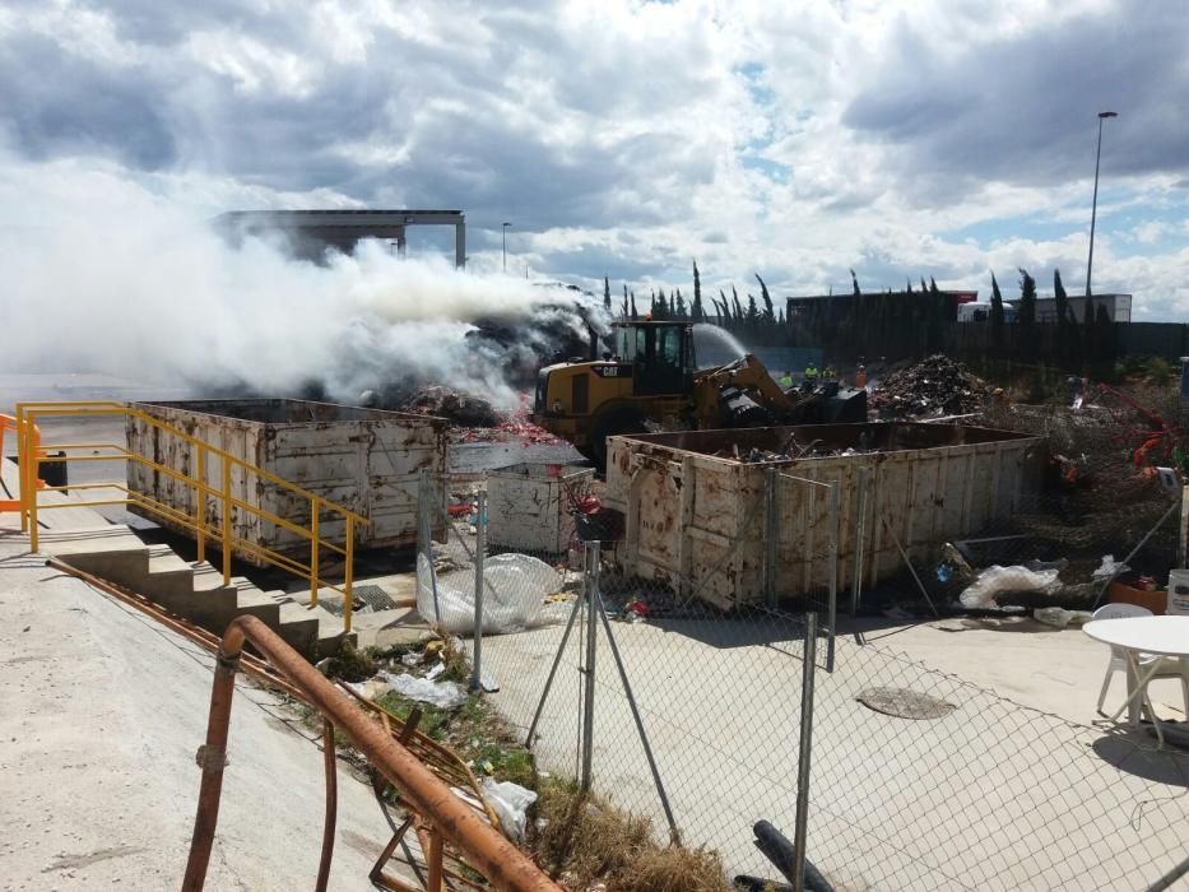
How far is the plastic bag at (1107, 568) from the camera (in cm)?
1002.7
